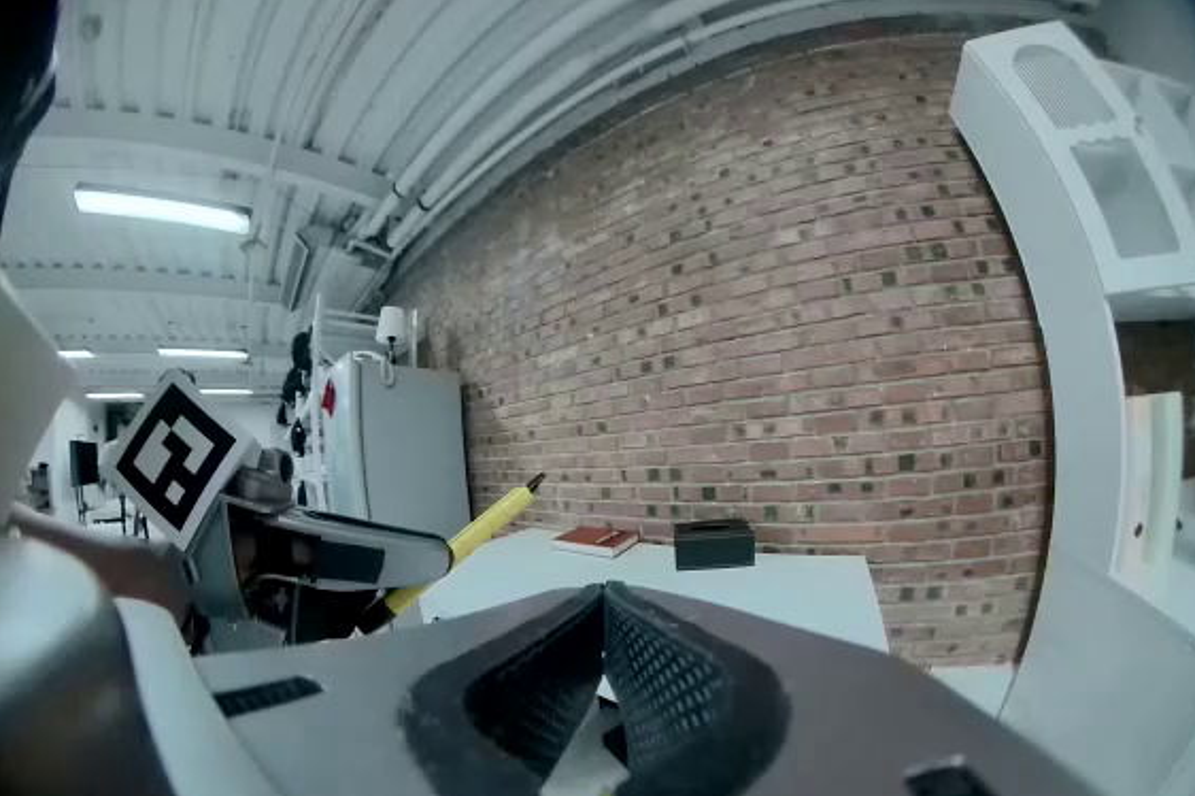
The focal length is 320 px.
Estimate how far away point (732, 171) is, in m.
0.82
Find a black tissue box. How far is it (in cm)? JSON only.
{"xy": [726, 541], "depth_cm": 73.8}
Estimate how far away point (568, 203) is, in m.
1.18
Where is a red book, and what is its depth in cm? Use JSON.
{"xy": [594, 541], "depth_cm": 96.2}
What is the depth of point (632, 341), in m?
1.03
